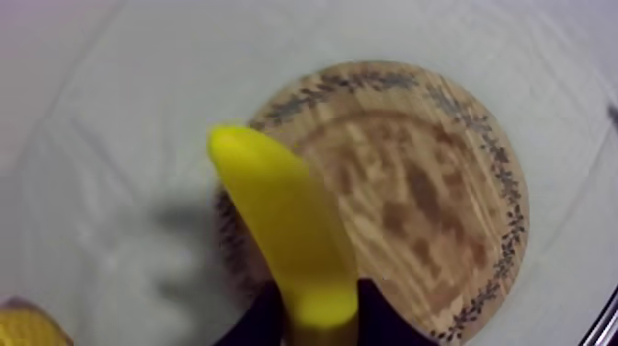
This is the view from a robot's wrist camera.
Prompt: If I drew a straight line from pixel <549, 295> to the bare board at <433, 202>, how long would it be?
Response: I get 19.9 cm.

